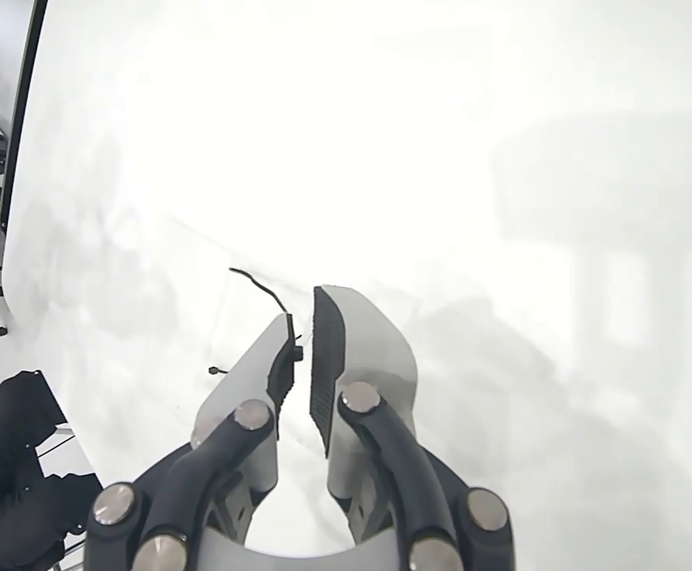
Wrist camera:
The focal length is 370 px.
[request] Which is nearer to us in this shot, point (254, 35) or point (639, 66)?
[reply] Going with point (639, 66).
[request] Between point (341, 216) and point (7, 328), which is at greater depth?
[reply] The more distant is point (7, 328).
[request] Length of the straight line joining point (457, 103) and point (639, 66) (inches)?
[reply] I'd say 2.3 inches.
